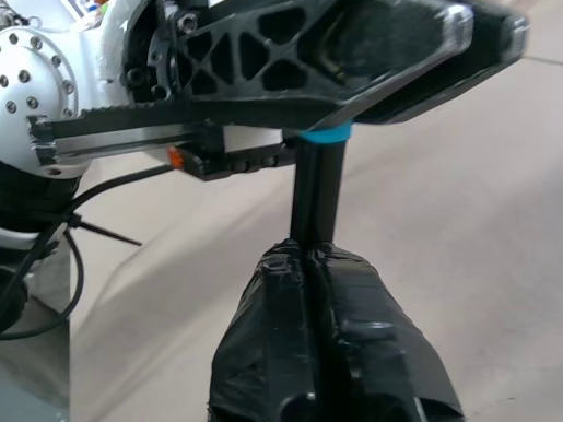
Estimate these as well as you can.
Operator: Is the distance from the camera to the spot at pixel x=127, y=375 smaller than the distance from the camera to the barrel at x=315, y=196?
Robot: no
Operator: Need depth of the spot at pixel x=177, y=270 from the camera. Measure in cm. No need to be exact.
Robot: That's 31 cm.
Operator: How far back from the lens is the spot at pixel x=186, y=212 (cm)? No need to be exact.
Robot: It's roughly 36 cm from the lens.
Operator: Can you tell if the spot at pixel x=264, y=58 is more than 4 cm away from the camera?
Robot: yes
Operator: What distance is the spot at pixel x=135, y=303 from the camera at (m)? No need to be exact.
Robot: Roughly 0.31 m.
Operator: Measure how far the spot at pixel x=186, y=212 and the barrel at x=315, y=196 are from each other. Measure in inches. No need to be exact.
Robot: About 11 in apart.
